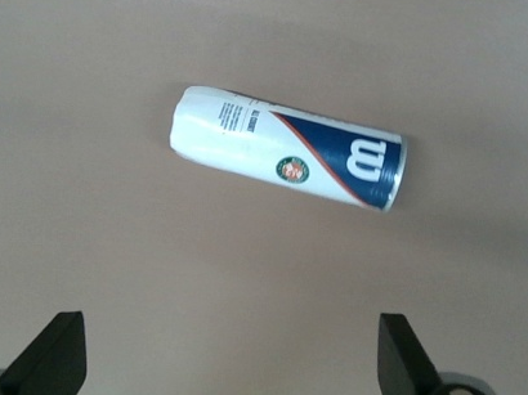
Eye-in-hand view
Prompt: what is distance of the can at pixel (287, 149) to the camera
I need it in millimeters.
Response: 443

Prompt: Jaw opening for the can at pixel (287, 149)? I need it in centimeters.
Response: 7.1

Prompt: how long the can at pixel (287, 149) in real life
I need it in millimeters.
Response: 209

